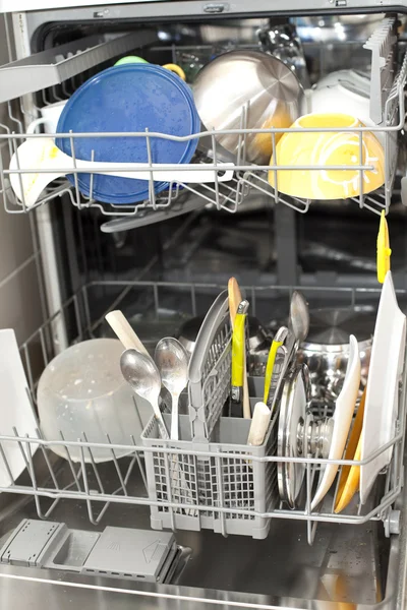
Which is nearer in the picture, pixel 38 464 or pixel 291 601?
pixel 291 601

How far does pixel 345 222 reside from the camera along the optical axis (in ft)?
5.51

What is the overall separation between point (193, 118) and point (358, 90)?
247 millimetres

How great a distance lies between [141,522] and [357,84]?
25.7 inches

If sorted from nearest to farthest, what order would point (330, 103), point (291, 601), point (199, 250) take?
point (291, 601) < point (330, 103) < point (199, 250)

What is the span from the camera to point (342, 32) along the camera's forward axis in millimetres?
1330

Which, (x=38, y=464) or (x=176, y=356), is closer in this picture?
(x=176, y=356)

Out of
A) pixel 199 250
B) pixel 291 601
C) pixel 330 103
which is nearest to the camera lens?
pixel 291 601

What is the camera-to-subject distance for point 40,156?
1.00 metres

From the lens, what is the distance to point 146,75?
3.27 feet

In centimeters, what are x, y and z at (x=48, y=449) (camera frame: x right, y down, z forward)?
(-24, 22, 123)

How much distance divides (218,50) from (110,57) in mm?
263

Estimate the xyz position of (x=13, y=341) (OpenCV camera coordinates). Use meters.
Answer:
(-0.25, 0.05, 1.08)

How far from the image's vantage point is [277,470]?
0.93 meters

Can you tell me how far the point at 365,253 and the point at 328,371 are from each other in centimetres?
50

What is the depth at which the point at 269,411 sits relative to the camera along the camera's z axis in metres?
0.86

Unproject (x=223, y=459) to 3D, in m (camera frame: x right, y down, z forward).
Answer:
(0.02, 0.17, 0.92)

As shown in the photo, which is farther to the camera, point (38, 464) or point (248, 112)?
point (38, 464)

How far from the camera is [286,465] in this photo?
90 centimetres

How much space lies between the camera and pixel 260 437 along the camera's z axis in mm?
875

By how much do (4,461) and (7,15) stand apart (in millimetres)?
609

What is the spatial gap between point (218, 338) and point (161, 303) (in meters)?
0.60

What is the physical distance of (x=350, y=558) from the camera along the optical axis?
98 centimetres
